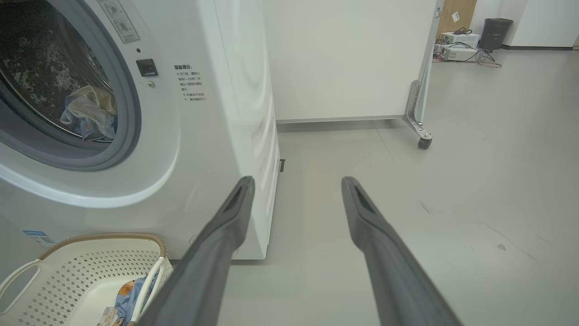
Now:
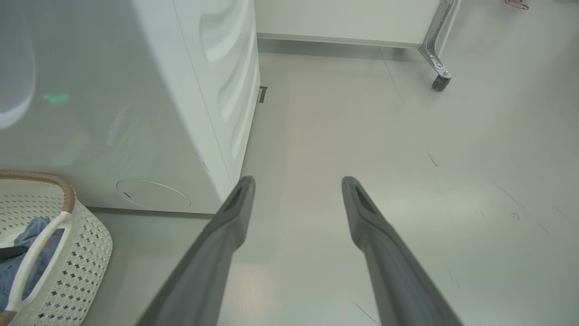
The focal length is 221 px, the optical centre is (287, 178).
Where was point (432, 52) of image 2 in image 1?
[414, 120]
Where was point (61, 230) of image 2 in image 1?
[159, 271]
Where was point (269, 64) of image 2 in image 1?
[287, 141]
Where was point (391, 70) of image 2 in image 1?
[383, 136]
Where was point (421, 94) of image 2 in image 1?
[409, 153]
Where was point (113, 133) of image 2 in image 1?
[202, 204]
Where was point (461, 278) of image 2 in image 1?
[458, 301]
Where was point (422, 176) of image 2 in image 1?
[416, 220]
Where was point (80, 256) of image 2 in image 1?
hidden
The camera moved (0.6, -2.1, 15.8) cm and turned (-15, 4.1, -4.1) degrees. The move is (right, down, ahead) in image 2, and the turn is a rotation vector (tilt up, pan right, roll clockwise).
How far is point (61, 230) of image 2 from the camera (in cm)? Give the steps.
In image 1: (159, 271)
Lens distortion: too large to triangulate
Depth by eye ≈ 28.2 cm
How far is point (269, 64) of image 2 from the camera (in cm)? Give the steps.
In image 1: (287, 141)
Lens distortion: small
Corrected for the turn = (287, 141) rotated by (15, -4.1, 4.1) degrees = (275, 77)
Disparity in y = 77 - 64 = 13 px
Pixels from centre = 77 - 178 = -101 px
Depth = (focal length * move down - pixels from centre * move ahead) / disparity = (221 * (-2.1) - (-101) * 15.8) / 13 = (-464.1 - (-1595.8)) / 13 = 1131.7 / 13 = 87.1 cm
